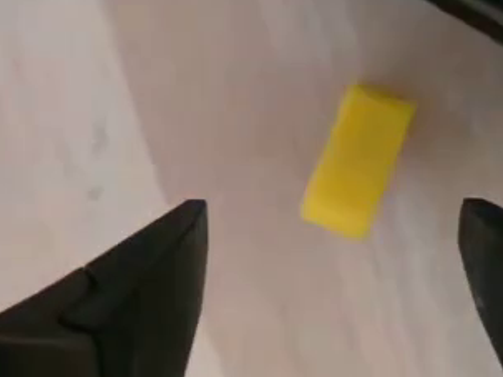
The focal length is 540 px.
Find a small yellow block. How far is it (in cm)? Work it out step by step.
Location: (356, 165)
Opposite edges: (330, 228), (384, 94)
Size in pixels = √((384 - 330)² + (228 - 94)²) = 144 px
Actual size ≈ 3.7 cm
Depth = focal length · actual size / size in pixels = 540 · 3.7 / 144 = 13.9 cm
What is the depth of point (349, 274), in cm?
16.3
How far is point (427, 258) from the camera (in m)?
0.156
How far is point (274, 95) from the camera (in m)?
0.155
